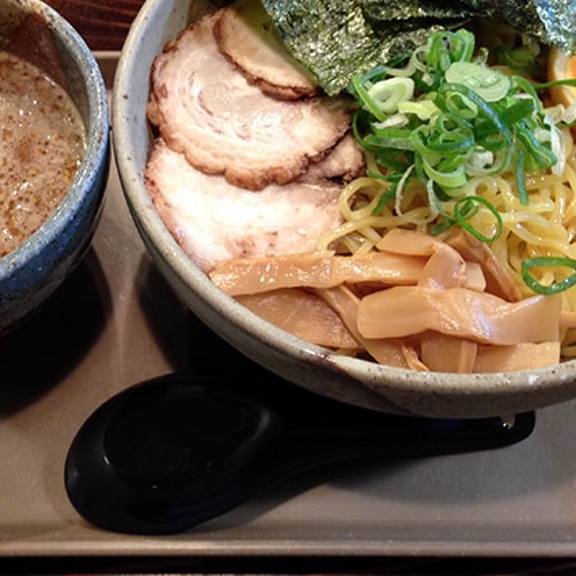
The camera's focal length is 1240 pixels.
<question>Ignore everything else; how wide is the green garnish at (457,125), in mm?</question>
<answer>67 mm</answer>
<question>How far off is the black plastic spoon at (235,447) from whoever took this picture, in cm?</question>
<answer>38.4 cm</answer>
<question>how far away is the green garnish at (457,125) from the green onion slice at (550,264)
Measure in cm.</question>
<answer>5.2 cm</answer>
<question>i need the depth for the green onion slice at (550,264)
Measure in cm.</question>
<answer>38.1 cm</answer>
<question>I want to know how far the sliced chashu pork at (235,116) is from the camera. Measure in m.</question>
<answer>0.428 m</answer>
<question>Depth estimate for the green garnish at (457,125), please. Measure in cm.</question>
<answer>39.3 cm</answer>
